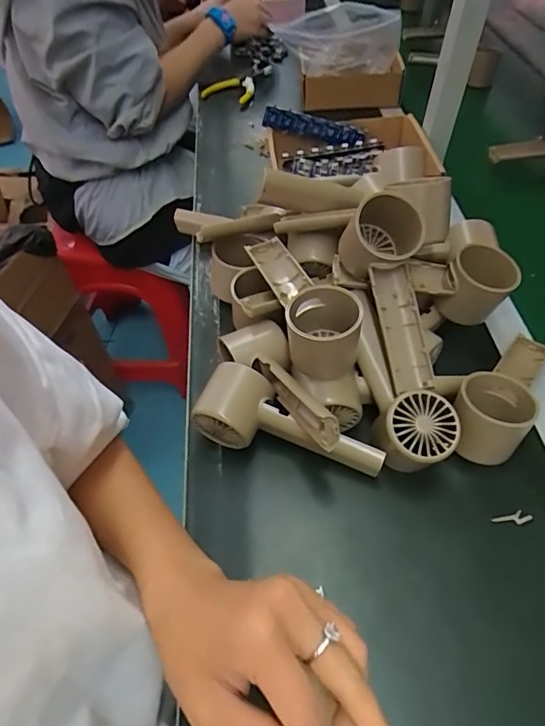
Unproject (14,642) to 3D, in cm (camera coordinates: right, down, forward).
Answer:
(-10.2, 11.0, 18.2)

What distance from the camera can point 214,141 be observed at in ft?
2.511

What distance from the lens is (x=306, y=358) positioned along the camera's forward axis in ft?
1.267

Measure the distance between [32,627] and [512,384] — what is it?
14.19 inches

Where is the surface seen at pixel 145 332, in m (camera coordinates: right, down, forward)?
(-0.397, -0.095, 1.451)

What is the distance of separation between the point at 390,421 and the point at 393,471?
0.057 meters

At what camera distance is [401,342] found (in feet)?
1.239

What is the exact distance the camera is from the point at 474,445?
374mm

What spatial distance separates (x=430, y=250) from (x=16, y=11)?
65.8 centimetres

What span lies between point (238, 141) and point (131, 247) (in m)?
0.354

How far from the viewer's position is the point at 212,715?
0.676ft

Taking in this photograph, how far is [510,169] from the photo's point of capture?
2.228ft

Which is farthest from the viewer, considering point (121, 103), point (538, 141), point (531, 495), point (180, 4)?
point (180, 4)

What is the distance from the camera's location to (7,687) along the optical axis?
0.600ft

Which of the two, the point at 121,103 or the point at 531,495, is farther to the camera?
the point at 121,103

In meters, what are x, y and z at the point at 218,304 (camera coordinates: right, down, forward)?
(-0.058, -0.064, 0.503)

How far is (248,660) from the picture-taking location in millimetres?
199

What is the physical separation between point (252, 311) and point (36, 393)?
19.9 centimetres

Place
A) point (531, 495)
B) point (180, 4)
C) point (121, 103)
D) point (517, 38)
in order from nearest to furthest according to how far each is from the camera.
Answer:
1. point (531, 495)
2. point (121, 103)
3. point (517, 38)
4. point (180, 4)

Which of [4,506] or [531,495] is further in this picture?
[531,495]

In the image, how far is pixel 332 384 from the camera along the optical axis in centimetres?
37.0

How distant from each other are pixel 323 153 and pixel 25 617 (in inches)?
24.66
